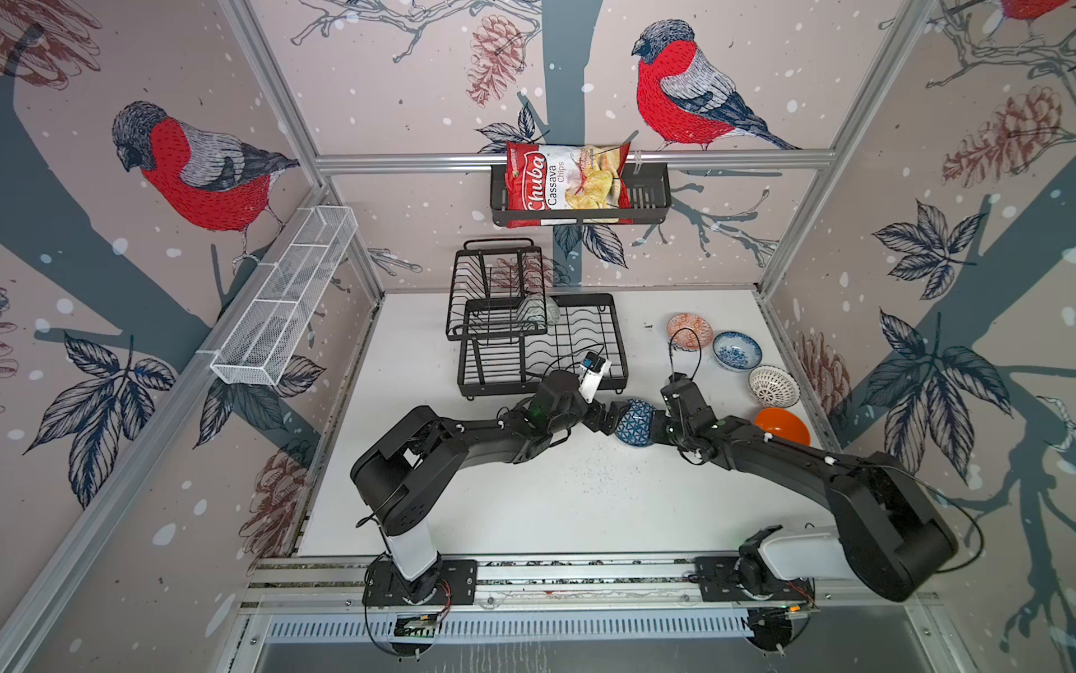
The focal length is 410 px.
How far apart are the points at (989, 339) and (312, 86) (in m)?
1.299
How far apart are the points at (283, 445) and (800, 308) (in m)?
1.315
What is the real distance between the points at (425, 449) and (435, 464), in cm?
6.2
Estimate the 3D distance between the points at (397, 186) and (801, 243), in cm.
109.7
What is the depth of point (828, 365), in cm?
100.7
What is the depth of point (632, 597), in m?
0.731
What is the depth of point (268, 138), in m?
0.839
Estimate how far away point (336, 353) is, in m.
1.154
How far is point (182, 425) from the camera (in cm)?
58.2
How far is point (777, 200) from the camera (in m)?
1.067
